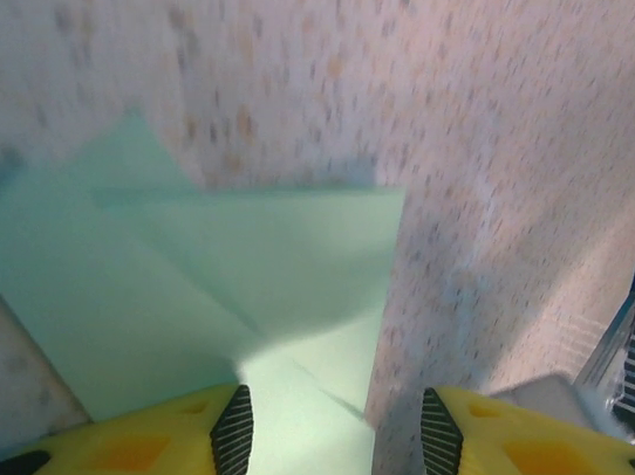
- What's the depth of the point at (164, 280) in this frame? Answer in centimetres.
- 7.7 centimetres
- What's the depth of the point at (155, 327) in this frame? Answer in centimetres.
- 7.8 centimetres
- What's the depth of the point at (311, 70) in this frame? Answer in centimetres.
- 8.8 centimetres
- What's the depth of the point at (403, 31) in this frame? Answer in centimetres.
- 10.4 centimetres
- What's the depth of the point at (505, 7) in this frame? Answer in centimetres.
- 13.3 centimetres
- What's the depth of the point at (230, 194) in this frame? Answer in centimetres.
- 8.2 centimetres
